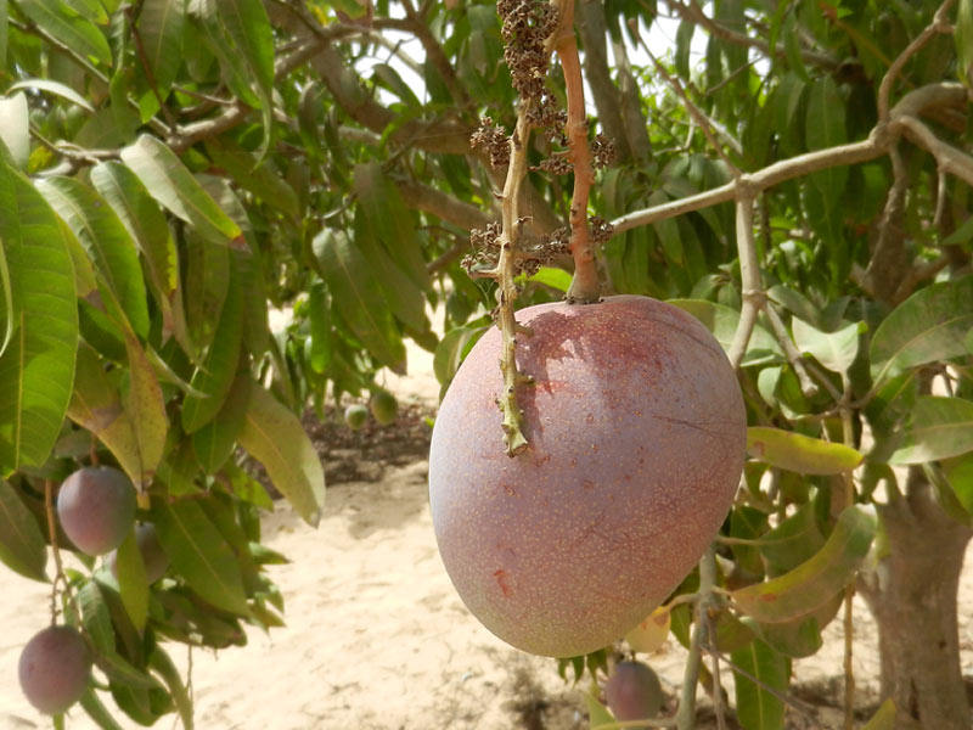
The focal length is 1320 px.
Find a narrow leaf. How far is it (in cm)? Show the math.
Pixel: (217, 364)
Edge pixels: (191, 432), (231, 270)
Apparent span = √((231 - 191)² + (432 - 270)²) = 167 px
True span ≈ 12.8 cm
Depth = focal length · true span / apparent span = 1320 · 12.8 / 167 = 101.2 cm
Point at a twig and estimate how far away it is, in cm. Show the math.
Pixel: (746, 278)
Edge pixels: (738, 175), (738, 368)
Apparent span = 368 - 175 = 193 px
True span ≈ 11.4 cm
Depth = focal length · true span / apparent span = 1320 · 11.4 / 193 = 78.0 cm
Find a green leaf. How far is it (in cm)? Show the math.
Pixel: (145, 235)
Edge pixels: (111, 162), (184, 347)
Apparent span = √((184 - 111)² + (347 - 162)²) = 199 px
True span ≈ 12.7 cm
Depth = focal length · true span / apparent span = 1320 · 12.7 / 199 = 84.2 cm
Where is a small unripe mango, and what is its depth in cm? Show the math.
Pixel: (55, 669)
Edge pixels: (45, 713), (63, 627)
Apparent span = √((63 - 45)² + (713 - 627)²) = 88 px
True span ≈ 8.2 cm
Depth = focal length · true span / apparent span = 1320 · 8.2 / 88 = 123.0 cm
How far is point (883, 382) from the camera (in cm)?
83.5
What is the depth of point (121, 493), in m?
1.159
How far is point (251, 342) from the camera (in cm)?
104.0
